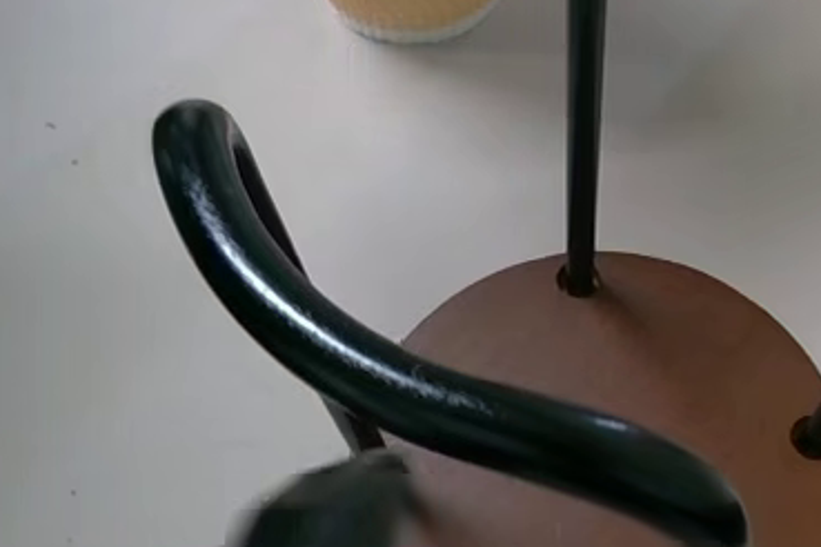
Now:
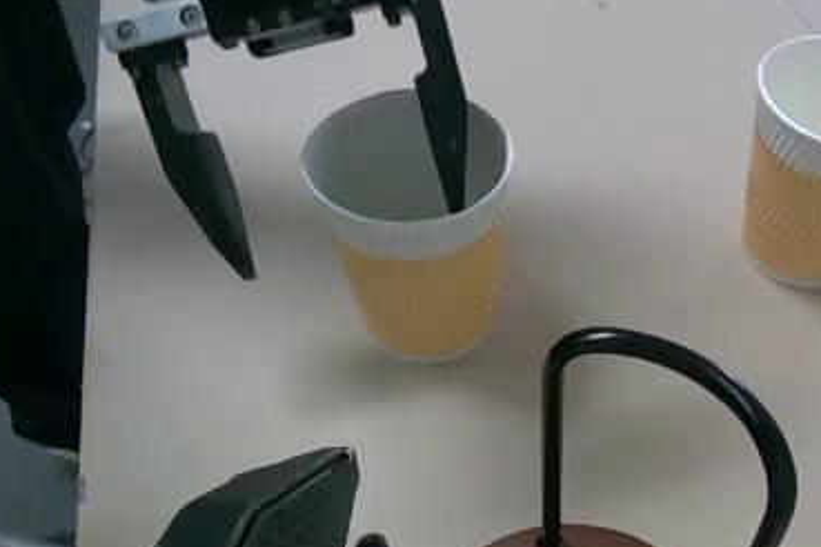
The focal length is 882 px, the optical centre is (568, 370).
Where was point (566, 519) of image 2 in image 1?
[603, 244]
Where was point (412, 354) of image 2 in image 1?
[388, 27]
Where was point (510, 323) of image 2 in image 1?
out of view
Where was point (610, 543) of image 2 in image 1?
[669, 280]
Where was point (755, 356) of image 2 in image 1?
out of view
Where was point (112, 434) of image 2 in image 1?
out of view
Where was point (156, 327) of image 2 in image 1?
out of view
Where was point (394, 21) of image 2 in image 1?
out of view
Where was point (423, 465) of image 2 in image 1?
[400, 175]
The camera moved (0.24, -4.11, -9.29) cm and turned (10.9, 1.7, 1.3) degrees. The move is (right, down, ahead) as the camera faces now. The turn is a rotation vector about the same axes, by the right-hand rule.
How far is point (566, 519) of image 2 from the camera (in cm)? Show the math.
Match in image 1: (603, 244)
Lens distortion: small
With the camera's turn undone = (603, 244) rotated by (-10.9, -1.7, -1.3) degrees = (576, 412)
Shift in y = 412 − 519 = -107 px
Pixels from centre = 412 − 370 = 42 px
Depth = (focal length × move down − pixels from centre × move ahead) / shift = (882 × (-4.11) − 42 × (-9.29)) / (-107) = (-3625.02 − (-390.18)) / (-107) = -3234.84 / (-107) = 30.2 cm
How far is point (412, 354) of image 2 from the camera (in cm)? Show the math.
Match in image 1: (388, 27)
Lens distortion: small
With the camera's turn undone = (388, 27) rotated by (-10.9, -1.7, -1.3) degrees = (365, 212)
Shift in y = 212 − 354 = -142 px
Pixels from centre = 212 − 370 = -158 px
Depth = (focal length × move down − pixels from centre × move ahead) / shift = (882 × (-4.11) − (-158) × (-9.29)) / (-142) = (-3625.02 − 1467.82) / (-142) = -5092.84 / (-142) = 35.9 cm
